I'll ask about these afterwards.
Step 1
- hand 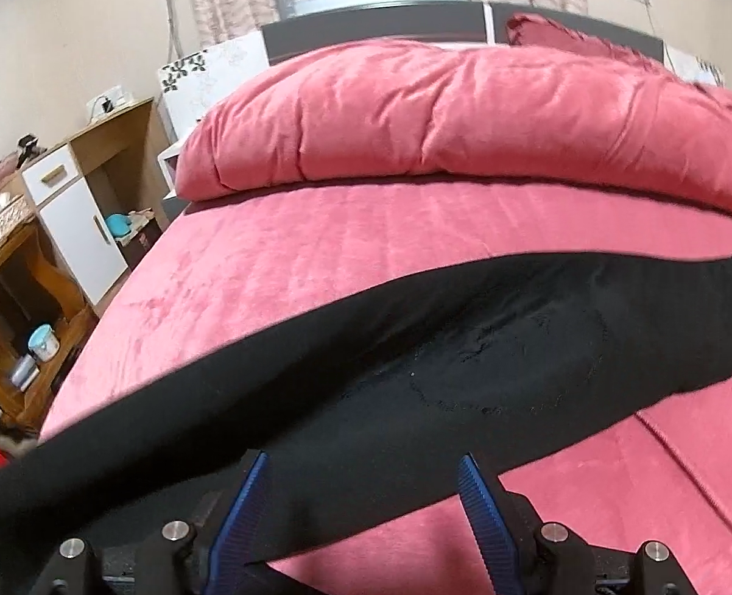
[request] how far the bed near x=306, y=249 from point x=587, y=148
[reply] 40.1 centimetres
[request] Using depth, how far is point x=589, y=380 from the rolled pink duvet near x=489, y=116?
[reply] 38.1 centimetres
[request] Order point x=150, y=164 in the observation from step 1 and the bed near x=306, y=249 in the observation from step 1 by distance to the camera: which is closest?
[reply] The bed near x=306, y=249 in the observation from step 1
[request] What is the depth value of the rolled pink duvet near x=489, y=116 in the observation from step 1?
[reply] 43.8 centimetres
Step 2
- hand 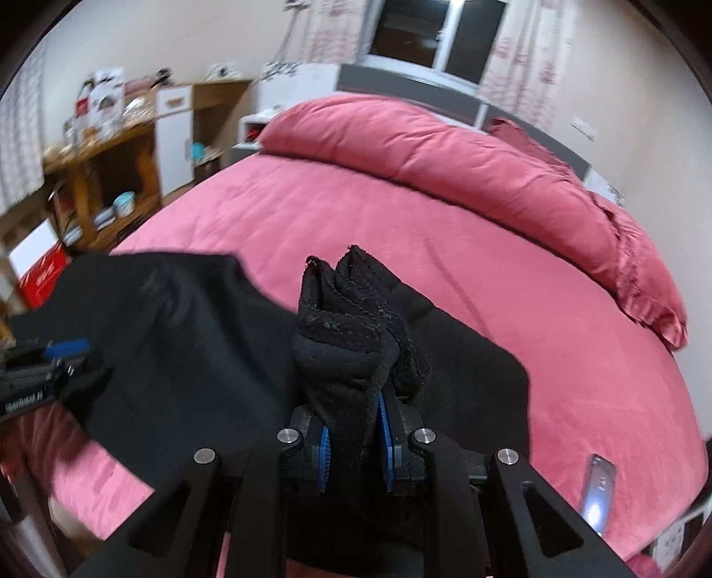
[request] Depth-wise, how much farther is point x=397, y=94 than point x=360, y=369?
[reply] 119.5 centimetres
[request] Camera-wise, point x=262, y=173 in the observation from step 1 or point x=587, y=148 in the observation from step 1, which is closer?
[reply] Point x=587, y=148 in the observation from step 1
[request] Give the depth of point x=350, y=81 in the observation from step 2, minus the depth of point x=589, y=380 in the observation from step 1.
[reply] 109.0 centimetres
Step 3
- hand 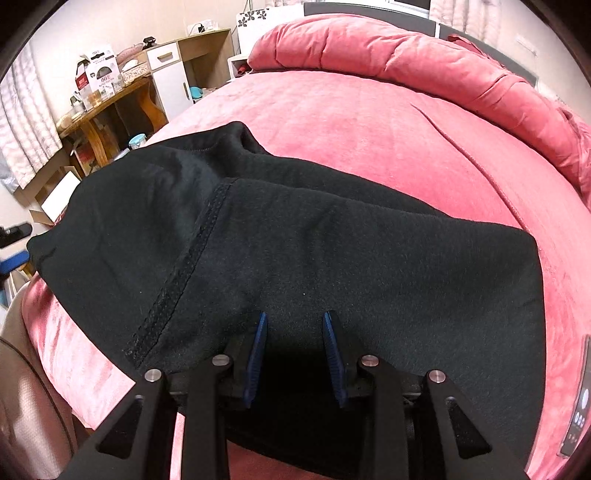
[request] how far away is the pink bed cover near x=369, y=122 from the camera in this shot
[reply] 27.1 centimetres
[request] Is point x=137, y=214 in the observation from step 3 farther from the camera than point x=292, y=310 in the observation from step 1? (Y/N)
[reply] N
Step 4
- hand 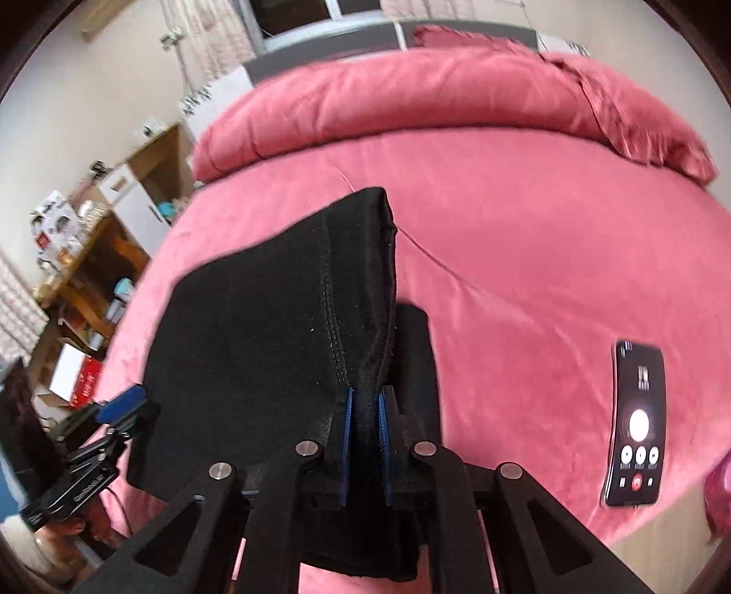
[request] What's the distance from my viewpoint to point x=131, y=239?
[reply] 111.4 centimetres
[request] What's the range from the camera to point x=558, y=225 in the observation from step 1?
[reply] 39.4 centimetres
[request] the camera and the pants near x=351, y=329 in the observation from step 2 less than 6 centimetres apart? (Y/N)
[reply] N
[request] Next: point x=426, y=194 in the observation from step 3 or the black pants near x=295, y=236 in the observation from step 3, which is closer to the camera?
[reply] The black pants near x=295, y=236 in the observation from step 3
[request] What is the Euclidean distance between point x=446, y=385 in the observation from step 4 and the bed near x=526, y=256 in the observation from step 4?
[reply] 16.5 centimetres
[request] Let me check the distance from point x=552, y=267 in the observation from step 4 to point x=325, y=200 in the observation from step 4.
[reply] 32.3 centimetres
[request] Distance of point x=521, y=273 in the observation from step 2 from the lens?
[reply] 43.3 centimetres
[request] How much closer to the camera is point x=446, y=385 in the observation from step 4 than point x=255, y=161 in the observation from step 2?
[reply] 39.4 centimetres
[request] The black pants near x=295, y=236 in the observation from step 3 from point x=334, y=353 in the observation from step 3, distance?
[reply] 7.2 centimetres
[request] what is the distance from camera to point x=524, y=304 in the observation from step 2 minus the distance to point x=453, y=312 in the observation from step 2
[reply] 4.9 centimetres
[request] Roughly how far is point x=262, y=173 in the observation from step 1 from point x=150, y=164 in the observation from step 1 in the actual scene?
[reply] 169.7 centimetres
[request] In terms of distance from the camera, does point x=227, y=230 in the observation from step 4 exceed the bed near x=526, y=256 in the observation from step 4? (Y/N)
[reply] Y
